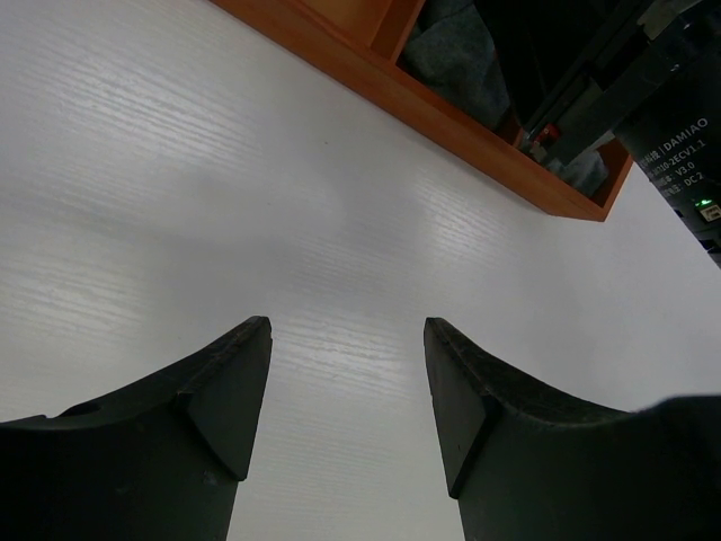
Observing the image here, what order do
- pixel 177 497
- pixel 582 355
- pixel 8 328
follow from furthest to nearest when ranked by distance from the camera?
pixel 582 355 → pixel 8 328 → pixel 177 497

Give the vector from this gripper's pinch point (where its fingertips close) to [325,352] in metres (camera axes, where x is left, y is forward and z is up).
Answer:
(0.019, 0.135, -0.032)

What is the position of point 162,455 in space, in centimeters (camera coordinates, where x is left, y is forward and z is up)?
(3.2, 7.0, -2.9)

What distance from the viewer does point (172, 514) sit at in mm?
75

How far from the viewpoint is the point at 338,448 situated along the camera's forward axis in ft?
0.998

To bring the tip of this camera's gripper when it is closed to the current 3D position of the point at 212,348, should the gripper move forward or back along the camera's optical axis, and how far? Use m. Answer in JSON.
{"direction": "back", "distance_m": 0.038}

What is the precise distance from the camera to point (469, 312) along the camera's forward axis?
0.318m

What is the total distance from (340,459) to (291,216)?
0.564ft

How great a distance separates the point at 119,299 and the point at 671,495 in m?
0.253

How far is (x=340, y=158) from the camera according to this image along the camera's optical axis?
260 millimetres

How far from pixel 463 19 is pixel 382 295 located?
0.165 metres

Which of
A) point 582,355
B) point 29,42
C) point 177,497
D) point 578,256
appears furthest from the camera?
point 582,355

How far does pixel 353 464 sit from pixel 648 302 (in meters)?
0.291

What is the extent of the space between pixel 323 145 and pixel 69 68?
12.8cm

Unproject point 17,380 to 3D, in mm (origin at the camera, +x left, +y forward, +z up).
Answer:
(180, 226, -54)

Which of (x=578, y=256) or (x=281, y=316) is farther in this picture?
(x=578, y=256)

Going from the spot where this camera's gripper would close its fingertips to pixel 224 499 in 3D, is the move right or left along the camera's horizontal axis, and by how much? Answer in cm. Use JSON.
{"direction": "left", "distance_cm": 2.6}

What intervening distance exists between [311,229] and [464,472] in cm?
19.1

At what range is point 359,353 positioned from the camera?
294mm

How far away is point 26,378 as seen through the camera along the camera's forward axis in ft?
0.746

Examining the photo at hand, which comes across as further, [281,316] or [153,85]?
[281,316]

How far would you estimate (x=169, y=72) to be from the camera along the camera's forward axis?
22.0cm

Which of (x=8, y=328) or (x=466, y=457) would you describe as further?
(x=8, y=328)

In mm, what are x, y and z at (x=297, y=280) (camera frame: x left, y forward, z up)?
(40, 268, -2)

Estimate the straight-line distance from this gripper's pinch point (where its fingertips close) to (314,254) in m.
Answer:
0.124

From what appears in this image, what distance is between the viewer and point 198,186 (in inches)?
9.30

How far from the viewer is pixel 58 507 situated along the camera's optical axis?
0.051 m
